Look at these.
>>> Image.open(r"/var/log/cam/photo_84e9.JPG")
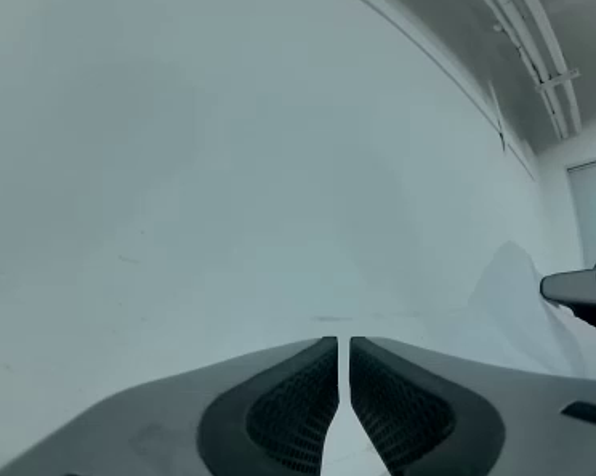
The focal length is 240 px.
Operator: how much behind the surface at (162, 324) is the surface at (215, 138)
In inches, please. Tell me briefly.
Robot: Roughly 2.5 in farther from the camera.
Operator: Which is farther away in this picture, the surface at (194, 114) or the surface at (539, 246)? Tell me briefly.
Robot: Farther: the surface at (539, 246)
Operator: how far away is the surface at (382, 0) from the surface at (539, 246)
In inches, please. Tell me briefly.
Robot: Just about 74.7 in.
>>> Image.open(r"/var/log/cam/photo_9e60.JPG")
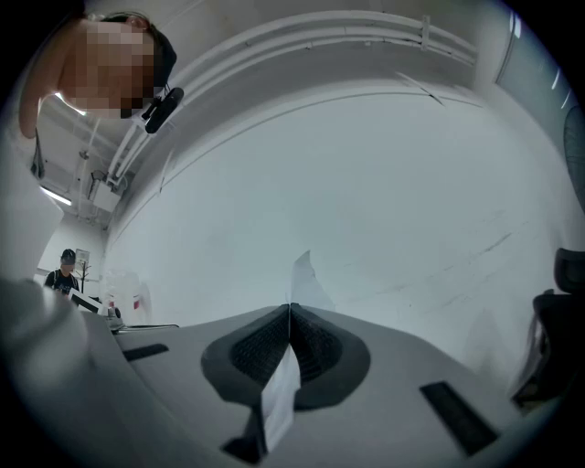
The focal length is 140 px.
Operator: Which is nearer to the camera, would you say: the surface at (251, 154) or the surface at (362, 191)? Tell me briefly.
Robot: The surface at (362, 191) is closer.
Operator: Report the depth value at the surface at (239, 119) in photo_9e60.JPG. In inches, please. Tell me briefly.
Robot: I'd say 37.1 in.
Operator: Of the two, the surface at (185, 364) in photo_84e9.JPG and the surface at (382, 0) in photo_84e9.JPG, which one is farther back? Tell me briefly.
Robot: The surface at (382, 0) in photo_84e9.JPG lies farther out.
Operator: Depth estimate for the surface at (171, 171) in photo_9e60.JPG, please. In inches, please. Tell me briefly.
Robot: 40.2 in, roughly.
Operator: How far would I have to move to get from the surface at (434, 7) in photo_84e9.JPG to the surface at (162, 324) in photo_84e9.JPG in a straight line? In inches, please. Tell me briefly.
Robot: My estimate is 89.9 in.
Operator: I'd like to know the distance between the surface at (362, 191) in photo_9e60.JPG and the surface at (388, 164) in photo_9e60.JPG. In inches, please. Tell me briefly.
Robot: 6.9 in or so.
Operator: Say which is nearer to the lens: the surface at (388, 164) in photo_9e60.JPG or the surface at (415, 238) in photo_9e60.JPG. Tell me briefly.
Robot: The surface at (415, 238) in photo_9e60.JPG, it seems.
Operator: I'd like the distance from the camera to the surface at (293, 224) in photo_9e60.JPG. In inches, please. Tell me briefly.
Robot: Around 19.4 in.
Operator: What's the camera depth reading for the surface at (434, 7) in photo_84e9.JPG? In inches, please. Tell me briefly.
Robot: It's about 44.4 in away.
